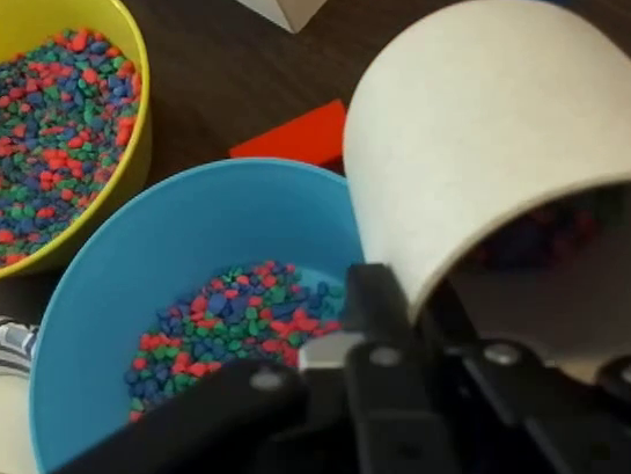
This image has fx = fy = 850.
Q1. the red block at (298, 136) vs the white cup at (496, 117), which is further away
A1. the red block

Q2. which one is more distant the blue bowl at (112, 255) or point (154, 72)
A2. point (154, 72)

Q3. Tell me how far into the scene point (346, 245) sits, measured from the camera. Round it.
A3. approx. 37 cm

Q4. Determine the distance from the white cup at (496, 117) to the red block at (298, 136). Round it.
A4. approx. 25 cm

Q5. depth of point (93, 453)
Round it.
A5. approx. 10 cm

Q6. What's the distance to point (207, 298) from the camera position? Round it.
A6. approx. 41 cm

Q7. If you measured straight from the blue bowl at (112, 255) to point (93, 453) with a ruler, what would you get? Round it.
A7. approx. 28 cm

